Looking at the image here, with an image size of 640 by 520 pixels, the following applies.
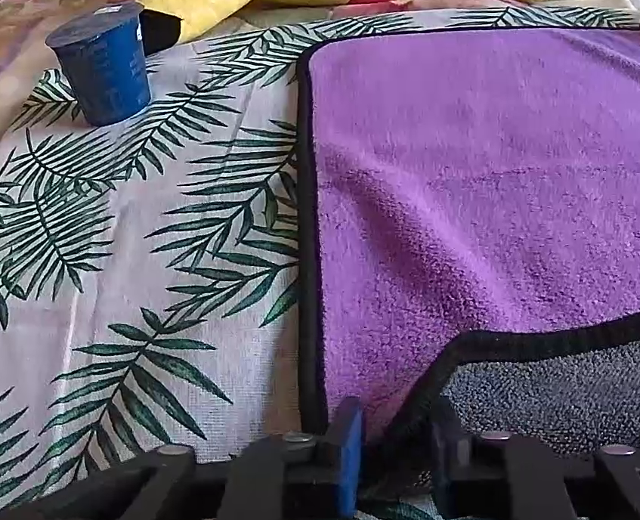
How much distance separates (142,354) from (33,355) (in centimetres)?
5.6

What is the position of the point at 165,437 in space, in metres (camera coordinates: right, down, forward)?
(-0.053, 0.058, 0.177)

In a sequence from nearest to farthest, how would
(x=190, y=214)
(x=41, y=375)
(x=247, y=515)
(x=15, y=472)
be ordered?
(x=247, y=515) < (x=15, y=472) < (x=41, y=375) < (x=190, y=214)

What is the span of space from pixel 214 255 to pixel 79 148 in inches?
6.33

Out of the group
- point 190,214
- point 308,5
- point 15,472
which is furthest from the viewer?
point 308,5

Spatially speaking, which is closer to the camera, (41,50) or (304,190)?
(304,190)

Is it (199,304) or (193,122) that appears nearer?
(199,304)

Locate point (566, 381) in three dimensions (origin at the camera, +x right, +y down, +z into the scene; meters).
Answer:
(0.072, 0.036, 0.153)

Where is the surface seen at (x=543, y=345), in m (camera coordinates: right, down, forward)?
(0.067, 0.026, 0.159)

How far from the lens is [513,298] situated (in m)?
0.201

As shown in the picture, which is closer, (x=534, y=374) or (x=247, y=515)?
(x=247, y=515)

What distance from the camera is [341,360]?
0.190m

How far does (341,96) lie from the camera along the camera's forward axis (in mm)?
326

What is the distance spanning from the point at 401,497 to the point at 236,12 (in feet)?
1.514

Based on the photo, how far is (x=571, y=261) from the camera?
0.210m

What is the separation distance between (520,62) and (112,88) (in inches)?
10.55

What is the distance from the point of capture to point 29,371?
21.0 cm

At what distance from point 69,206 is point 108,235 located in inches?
1.78

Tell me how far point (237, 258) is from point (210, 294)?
22mm

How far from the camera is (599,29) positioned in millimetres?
381

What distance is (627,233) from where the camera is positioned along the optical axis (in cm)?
21.8

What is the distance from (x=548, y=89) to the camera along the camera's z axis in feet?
1.027

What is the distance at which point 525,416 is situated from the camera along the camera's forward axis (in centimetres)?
14.7
